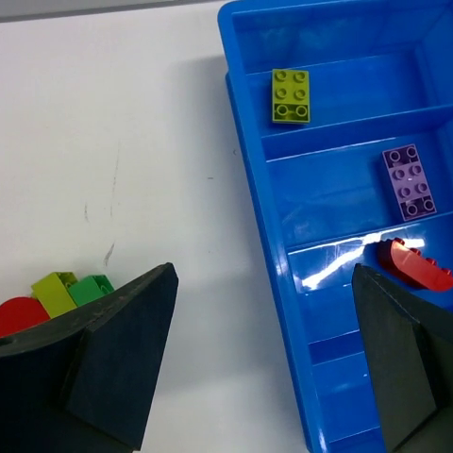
**Question:** left or right for the purple lego near x=405, y=169
**Answer:** right

**Question:** Operator check: the red lego near x=405, y=263 left or right of TCP?
**Answer:** right

**Question:** Which way is the green brick near x=94, y=287 from the fingertips, left or right, and how far?
**Answer:** 12.8 cm to the left

**Question:** Along the line the hand is pointing, how far ahead of the fingertips does the green brick near x=94, y=287 lie?
**Answer:** roughly 5.8 cm

**Question:** gripper axis vs the yellow-green lego near x=290, y=82: inside 2.5 cm?
**Answer:** no

**Question:** How far ahead, along the approach direction, is the red lego near x=405, y=263 from the gripper fingers?
**Answer:** roughly 8.4 cm

**Question:** From the tips of the fingers, how far forward along the approach axis is the purple lego near x=405, y=169?
**Answer:** roughly 15.9 cm

